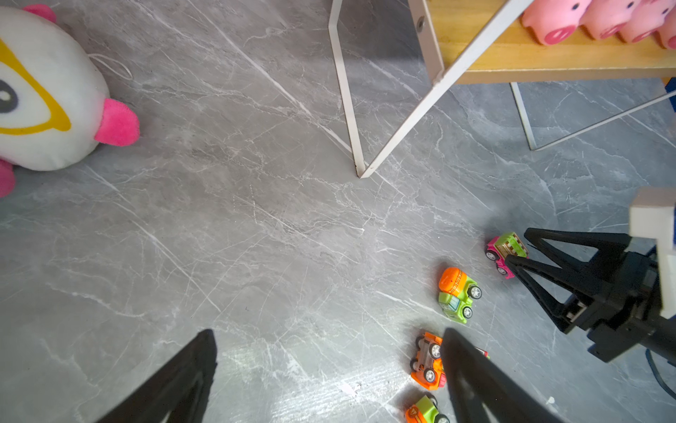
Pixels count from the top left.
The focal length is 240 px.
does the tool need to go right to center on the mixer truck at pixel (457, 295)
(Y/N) Y
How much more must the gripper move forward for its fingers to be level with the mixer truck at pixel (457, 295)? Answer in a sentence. Along the tool axis, the mixer truck at pixel (457, 295) sits beyond the tool tip by 13.2 centimeters.
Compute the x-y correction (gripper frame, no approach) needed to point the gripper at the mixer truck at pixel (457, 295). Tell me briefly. It's 14.2 centimeters right and 11.2 centimeters down.
